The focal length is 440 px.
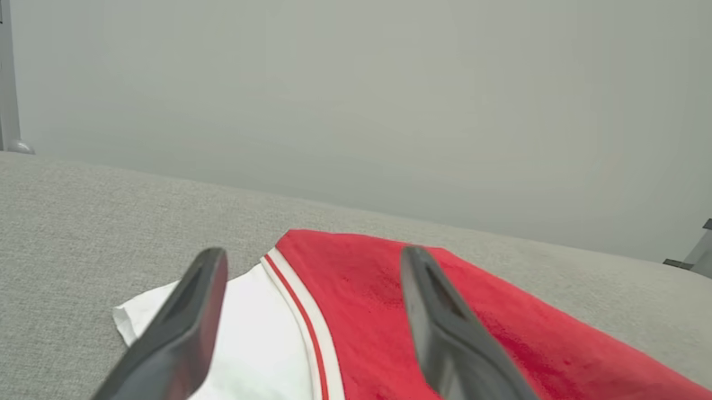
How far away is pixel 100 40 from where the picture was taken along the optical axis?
1.927ft

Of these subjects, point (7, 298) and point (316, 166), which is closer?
point (7, 298)

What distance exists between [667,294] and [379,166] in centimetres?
40.1

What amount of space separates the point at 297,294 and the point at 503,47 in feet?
1.673

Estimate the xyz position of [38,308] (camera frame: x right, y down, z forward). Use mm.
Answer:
(-191, 65, 235)

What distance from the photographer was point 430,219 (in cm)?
77.3

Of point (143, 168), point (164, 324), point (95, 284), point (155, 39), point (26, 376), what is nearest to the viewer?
point (164, 324)

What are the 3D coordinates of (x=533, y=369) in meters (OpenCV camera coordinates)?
(0.101, 0.097, 0.258)

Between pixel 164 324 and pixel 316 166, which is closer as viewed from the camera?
pixel 164 324

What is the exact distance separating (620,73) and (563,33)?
11.1cm

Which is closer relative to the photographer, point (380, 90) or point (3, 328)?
point (3, 328)

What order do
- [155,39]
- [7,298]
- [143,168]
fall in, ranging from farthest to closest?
[143,168], [155,39], [7,298]

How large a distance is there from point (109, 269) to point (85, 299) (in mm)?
33

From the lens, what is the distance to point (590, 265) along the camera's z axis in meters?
0.547

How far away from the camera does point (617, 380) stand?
9.75 inches

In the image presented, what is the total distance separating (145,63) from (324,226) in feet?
1.299

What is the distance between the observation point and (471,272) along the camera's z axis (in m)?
0.287

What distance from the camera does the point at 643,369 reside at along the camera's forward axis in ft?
0.814

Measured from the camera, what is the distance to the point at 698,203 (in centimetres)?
80.5

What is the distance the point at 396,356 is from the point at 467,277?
0.222 ft

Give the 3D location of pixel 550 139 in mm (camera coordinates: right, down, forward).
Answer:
(295, -91, 724)

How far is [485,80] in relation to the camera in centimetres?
67.0

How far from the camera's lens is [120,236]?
31.7 centimetres
